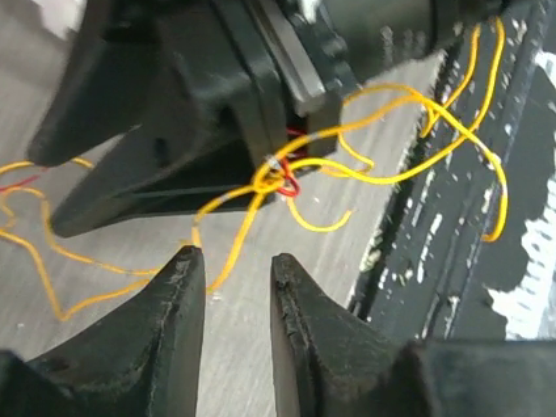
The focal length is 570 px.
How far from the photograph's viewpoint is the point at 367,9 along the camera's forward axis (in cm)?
14.2

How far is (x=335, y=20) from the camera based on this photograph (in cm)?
14.0

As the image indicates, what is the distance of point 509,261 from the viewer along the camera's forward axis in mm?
415

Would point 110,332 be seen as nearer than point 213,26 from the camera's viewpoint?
Yes

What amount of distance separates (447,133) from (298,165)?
0.860ft

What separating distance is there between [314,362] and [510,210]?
38.1 centimetres

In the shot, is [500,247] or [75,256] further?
[500,247]

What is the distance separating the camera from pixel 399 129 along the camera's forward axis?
40.3cm

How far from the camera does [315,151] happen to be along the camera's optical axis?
17.7cm

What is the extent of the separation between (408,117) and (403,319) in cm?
14.0

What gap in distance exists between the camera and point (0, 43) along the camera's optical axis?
324 mm

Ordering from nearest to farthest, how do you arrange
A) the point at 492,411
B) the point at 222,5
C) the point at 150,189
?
the point at 492,411 < the point at 222,5 < the point at 150,189

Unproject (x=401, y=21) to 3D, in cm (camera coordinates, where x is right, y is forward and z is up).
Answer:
(3.2, 14.8, 4.9)

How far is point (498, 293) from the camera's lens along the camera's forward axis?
40.9 cm

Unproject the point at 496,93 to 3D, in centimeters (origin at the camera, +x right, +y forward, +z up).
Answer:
(16.3, 43.2, 8.6)

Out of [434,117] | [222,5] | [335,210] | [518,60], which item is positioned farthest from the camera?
[518,60]

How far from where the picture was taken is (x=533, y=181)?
0.430 m

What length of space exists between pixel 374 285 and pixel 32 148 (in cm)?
25.0

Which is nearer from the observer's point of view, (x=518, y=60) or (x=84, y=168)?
(x=84, y=168)

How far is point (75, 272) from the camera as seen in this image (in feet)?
1.063

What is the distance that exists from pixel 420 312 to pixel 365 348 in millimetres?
321

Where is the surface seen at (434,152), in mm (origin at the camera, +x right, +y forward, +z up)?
(111, 410, 40)
